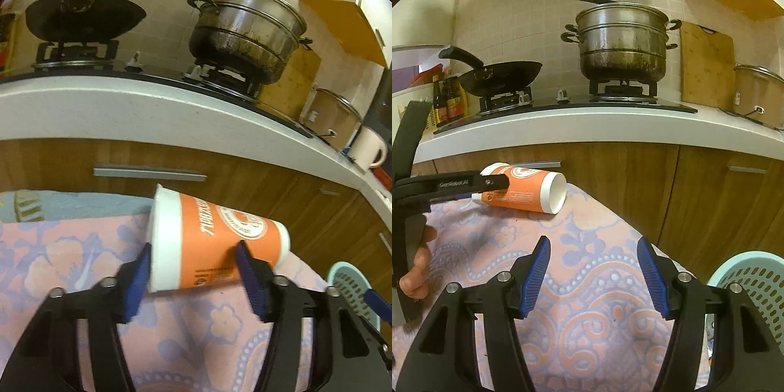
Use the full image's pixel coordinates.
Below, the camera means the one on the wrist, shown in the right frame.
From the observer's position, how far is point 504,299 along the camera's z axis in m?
0.063

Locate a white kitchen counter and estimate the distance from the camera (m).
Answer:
[596,126], 0.297 m

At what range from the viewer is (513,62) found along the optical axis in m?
0.399

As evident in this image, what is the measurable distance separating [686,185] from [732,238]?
0.991 feet

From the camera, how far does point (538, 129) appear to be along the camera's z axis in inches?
12.02

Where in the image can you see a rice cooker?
[759, 93]

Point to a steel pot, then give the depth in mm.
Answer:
(623, 45), 373 mm

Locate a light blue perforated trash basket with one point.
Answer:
(777,304)

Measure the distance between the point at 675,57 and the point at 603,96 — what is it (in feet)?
1.655

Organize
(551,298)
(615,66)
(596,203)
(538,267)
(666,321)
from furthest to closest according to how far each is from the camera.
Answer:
(615,66)
(596,203)
(551,298)
(666,321)
(538,267)

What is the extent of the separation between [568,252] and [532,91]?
2.799 ft

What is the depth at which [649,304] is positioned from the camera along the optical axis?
0.444 ft

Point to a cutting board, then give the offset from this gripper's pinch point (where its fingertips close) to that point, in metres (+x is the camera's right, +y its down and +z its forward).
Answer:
[704, 69], offset (0.539, -0.640, 0.468)

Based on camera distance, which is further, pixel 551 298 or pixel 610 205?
pixel 610 205

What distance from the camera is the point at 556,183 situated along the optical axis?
0.223 m

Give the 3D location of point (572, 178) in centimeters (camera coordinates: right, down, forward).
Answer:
(-3.2, -3.5, 37.2)

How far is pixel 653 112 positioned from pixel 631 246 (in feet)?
0.795

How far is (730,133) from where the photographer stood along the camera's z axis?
0.885 feet

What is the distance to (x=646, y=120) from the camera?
28.4cm

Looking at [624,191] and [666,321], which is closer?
[666,321]

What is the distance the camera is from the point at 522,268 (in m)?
0.085

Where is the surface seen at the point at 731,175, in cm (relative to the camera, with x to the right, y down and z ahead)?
(32.9, -5.0, 33.2)

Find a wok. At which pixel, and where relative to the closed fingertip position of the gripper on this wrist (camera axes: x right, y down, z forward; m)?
[505, 75], offset (-0.255, -0.392, 0.298)
